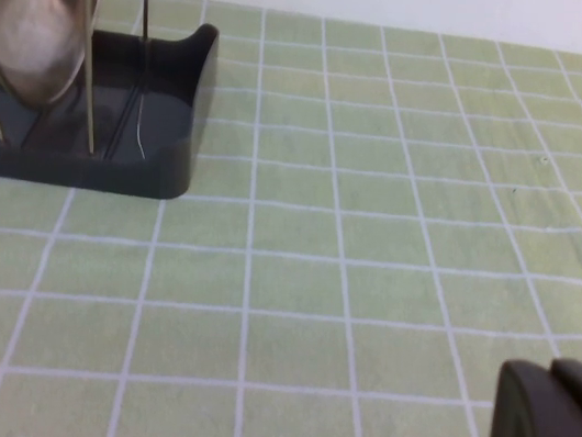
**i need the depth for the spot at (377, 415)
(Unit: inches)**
10.9 in

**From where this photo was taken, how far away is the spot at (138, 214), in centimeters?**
34.8 cm

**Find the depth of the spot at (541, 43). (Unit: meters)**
0.564 m

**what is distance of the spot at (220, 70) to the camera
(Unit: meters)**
0.474 m

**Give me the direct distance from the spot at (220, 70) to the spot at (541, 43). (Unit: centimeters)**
27.6 cm

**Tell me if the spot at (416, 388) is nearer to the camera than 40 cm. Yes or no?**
Yes

